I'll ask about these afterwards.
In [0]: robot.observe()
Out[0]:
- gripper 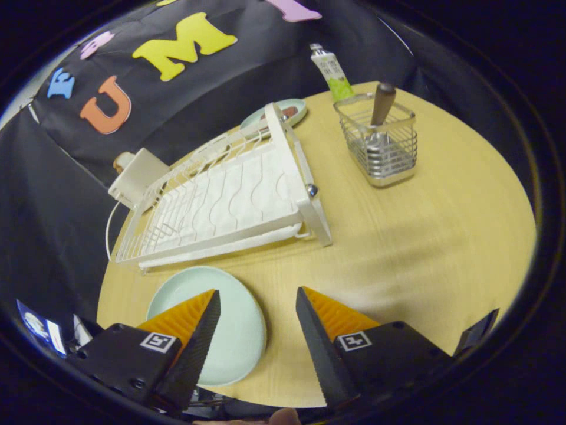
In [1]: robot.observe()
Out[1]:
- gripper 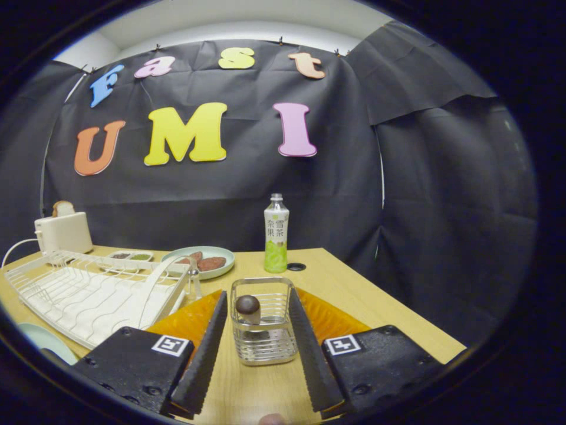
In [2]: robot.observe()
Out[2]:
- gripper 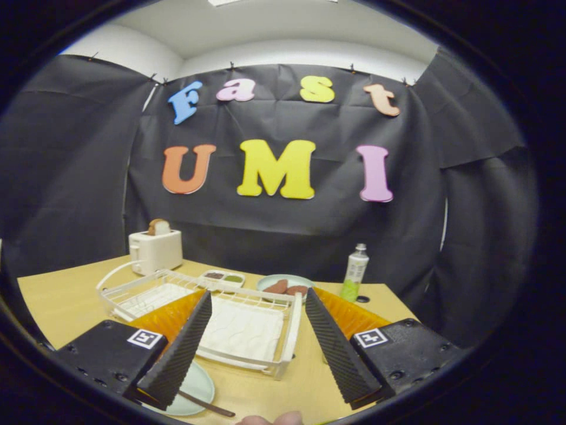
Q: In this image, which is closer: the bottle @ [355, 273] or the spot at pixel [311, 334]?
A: The spot at pixel [311, 334]
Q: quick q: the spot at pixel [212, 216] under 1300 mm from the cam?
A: Yes
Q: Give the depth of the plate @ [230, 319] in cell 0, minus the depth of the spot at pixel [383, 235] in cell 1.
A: -655 mm
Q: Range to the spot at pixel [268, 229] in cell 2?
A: 862 mm
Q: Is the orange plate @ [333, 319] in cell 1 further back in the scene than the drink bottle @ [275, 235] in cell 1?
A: No
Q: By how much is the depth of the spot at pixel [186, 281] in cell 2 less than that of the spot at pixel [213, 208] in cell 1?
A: 154 mm
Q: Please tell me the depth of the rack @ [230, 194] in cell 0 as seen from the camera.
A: 330 mm
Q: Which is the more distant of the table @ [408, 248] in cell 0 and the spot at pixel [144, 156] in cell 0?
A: The spot at pixel [144, 156] in cell 0
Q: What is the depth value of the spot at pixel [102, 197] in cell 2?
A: 711 mm
